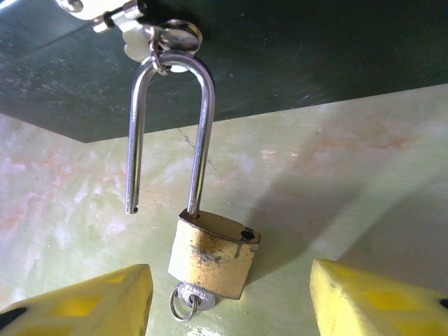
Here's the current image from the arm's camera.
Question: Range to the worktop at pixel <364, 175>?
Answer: 0.096m

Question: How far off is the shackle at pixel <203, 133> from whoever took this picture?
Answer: 0.085m

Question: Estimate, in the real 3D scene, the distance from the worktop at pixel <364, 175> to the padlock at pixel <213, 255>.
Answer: 0.060m

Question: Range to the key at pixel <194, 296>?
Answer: 0.110m

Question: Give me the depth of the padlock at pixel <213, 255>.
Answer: 0.091m

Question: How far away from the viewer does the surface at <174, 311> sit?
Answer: 0.118m

